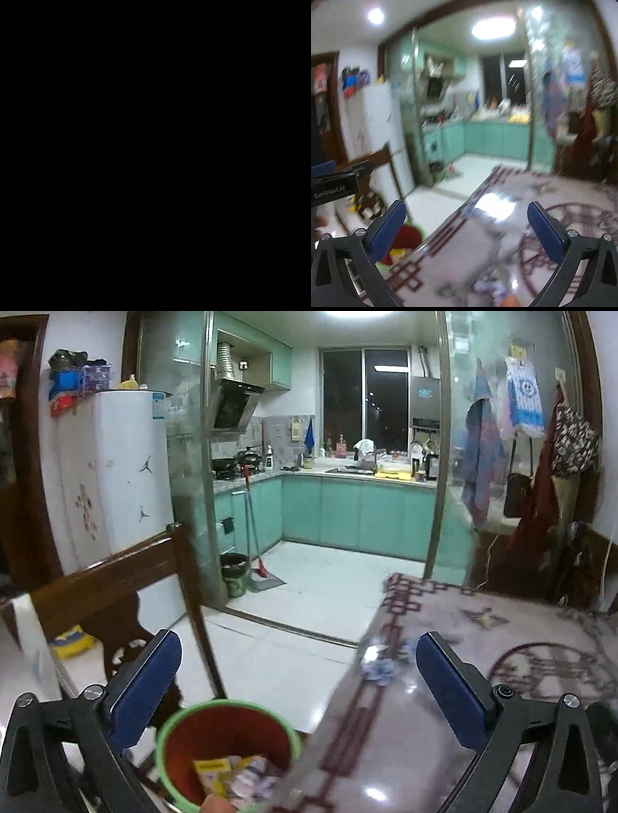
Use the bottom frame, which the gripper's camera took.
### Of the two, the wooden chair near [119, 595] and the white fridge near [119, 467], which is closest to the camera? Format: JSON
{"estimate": "wooden chair"}

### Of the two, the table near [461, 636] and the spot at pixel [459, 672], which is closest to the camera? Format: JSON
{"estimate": "spot at pixel [459, 672]"}

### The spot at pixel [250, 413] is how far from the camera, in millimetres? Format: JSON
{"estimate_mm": 2548}

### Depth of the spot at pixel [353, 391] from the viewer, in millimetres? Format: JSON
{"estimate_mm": 2736}

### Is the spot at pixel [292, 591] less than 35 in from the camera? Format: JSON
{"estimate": false}

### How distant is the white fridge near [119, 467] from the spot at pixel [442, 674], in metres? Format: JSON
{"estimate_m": 1.482}

